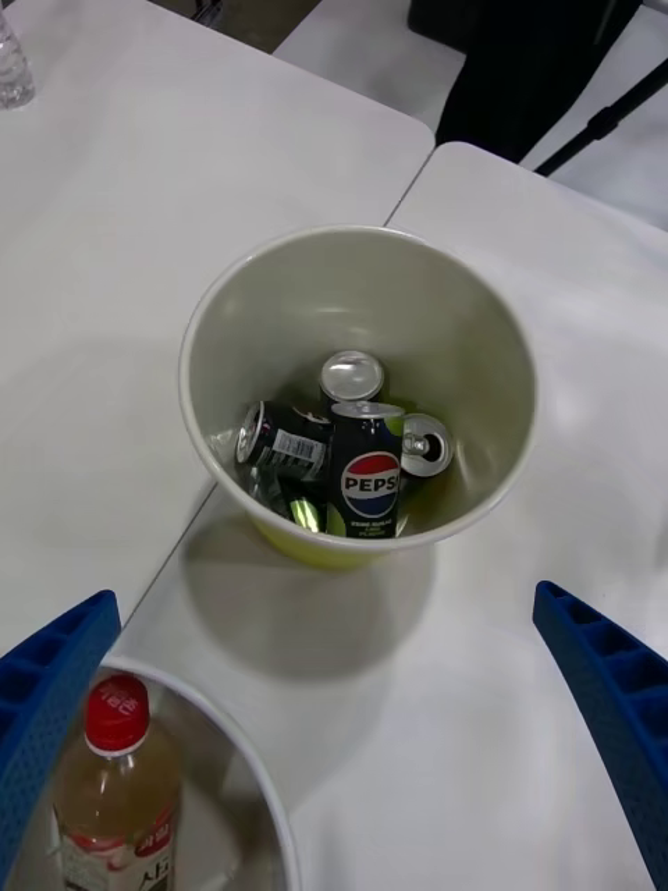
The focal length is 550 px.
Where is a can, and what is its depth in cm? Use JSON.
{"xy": [365, 453], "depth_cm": 37.1}
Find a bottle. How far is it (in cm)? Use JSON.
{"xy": [117, 799], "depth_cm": 28.6}
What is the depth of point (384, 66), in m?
2.13
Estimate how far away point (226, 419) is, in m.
0.37
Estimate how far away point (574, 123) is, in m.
2.08
